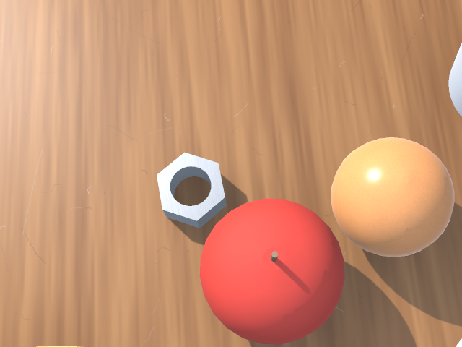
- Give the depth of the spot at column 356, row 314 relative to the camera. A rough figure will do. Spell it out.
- thirty centimetres
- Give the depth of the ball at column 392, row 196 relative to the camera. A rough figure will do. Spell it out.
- twenty-six centimetres
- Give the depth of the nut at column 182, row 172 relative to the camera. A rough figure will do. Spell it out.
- thirty-one centimetres
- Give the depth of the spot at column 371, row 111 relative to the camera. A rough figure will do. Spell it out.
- thirty-three centimetres
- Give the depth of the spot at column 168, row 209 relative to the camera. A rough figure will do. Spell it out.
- thirty centimetres
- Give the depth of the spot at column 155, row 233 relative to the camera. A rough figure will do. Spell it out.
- thirty-one centimetres
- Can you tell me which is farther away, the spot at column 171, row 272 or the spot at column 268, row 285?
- the spot at column 171, row 272
